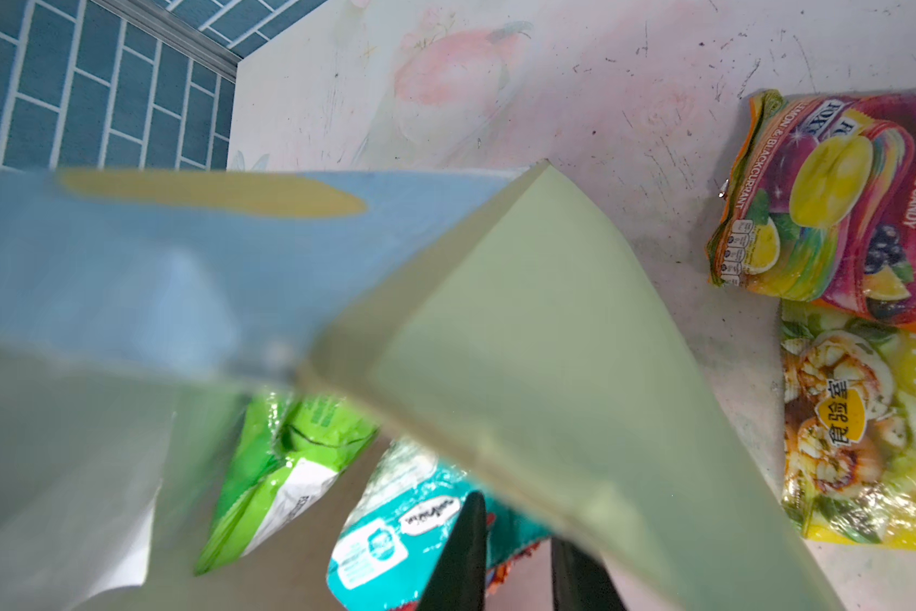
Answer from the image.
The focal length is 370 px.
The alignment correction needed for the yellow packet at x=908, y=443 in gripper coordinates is 19.3 centimeters to the right and 5.0 centimeters down.
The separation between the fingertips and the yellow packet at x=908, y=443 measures 21.0 centimeters.
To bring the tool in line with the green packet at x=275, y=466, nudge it left.
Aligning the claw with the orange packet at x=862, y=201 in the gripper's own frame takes 18.2 centimeters to the right and 4.5 centimeters up.
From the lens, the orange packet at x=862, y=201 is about 18.9 centimeters away.
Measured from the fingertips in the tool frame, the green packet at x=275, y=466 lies 8.9 centimeters to the left, 2.7 centimeters down and 3.4 centimeters forward.
